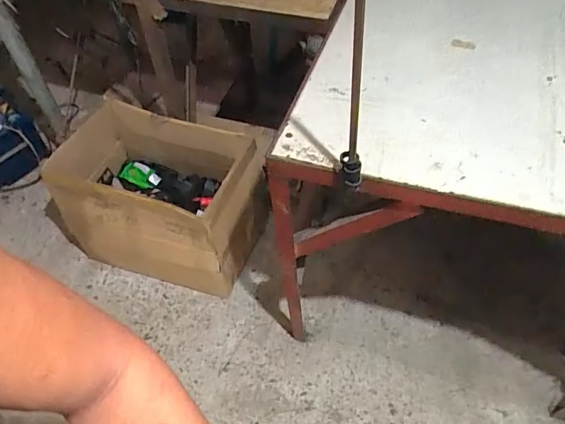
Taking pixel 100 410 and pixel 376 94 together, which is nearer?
pixel 100 410

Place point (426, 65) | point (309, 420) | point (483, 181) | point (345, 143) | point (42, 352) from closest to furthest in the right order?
1. point (42, 352)
2. point (483, 181)
3. point (345, 143)
4. point (426, 65)
5. point (309, 420)

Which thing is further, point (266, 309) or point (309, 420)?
point (266, 309)

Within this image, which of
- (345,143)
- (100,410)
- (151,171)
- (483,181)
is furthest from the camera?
(151,171)

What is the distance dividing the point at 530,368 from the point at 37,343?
4.265 ft

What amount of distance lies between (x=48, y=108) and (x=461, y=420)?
1742 millimetres

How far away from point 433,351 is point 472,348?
0.109 meters

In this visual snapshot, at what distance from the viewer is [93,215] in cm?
131.2

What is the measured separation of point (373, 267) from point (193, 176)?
0.672 m

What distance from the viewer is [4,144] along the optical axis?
5.582 feet

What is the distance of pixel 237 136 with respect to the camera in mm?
1307

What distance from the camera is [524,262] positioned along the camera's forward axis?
1.332m

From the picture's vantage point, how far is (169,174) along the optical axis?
1555mm

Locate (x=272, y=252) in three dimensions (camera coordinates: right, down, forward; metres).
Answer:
(-0.034, 0.134, 1.483)

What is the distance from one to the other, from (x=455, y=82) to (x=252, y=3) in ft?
1.567

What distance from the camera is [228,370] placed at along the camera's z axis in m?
1.277

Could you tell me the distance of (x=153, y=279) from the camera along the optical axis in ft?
4.775

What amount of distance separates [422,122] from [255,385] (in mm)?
866

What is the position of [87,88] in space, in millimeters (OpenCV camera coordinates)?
(-874, -554, 2001)

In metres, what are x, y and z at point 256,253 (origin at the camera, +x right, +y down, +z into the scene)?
(-0.087, 0.140, 1.501)

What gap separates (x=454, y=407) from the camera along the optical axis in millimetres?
1182

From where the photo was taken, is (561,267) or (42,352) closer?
(42,352)

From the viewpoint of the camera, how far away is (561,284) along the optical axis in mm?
1305
